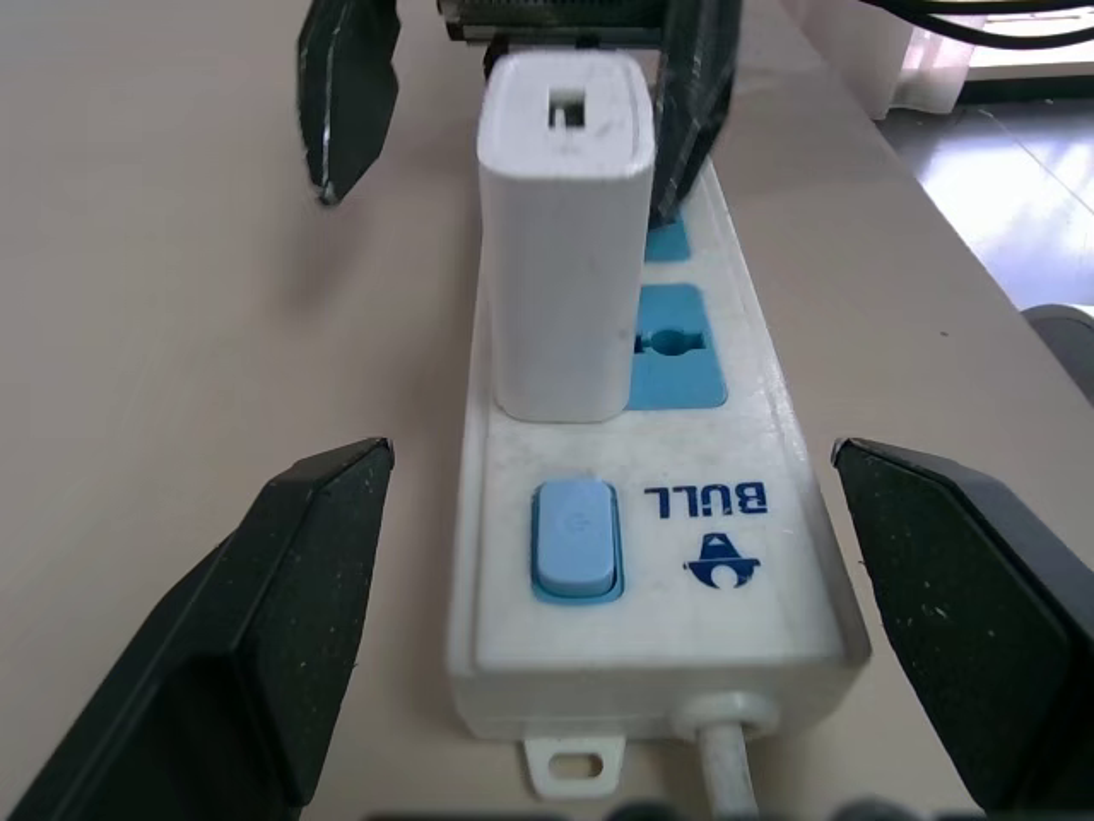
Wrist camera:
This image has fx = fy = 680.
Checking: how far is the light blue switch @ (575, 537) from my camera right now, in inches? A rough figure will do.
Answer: Approximately 4 in
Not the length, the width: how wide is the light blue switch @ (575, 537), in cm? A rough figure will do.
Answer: Approximately 1 cm
